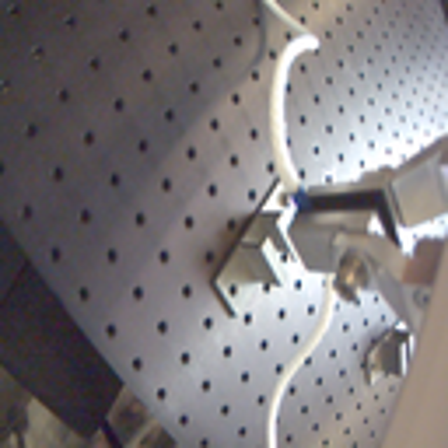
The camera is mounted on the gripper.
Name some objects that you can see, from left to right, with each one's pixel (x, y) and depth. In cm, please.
1. metal bracket: [264, 257]; 24.5 cm
2. metal bracket: [393, 355]; 36.5 cm

